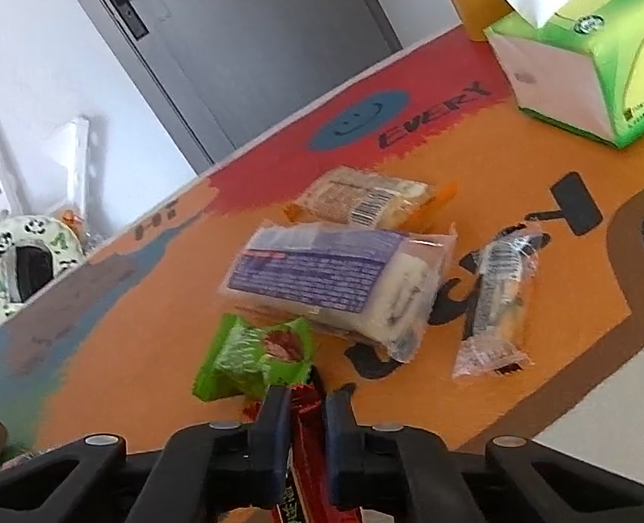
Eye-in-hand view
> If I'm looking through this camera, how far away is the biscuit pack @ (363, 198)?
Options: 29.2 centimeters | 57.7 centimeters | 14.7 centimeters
29.2 centimeters
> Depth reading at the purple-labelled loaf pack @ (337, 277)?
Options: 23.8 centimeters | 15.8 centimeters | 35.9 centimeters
23.8 centimeters
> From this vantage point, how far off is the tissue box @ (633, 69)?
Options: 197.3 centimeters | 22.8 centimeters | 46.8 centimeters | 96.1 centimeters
22.8 centimeters
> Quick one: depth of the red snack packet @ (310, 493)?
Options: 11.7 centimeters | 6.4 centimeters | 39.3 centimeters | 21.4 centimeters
11.7 centimeters
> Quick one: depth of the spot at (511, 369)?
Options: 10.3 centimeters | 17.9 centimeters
17.9 centimeters
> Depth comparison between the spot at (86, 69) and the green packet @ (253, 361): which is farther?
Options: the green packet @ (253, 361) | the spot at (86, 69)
the spot at (86, 69)
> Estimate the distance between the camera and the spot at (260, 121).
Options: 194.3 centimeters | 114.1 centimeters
194.3 centimeters
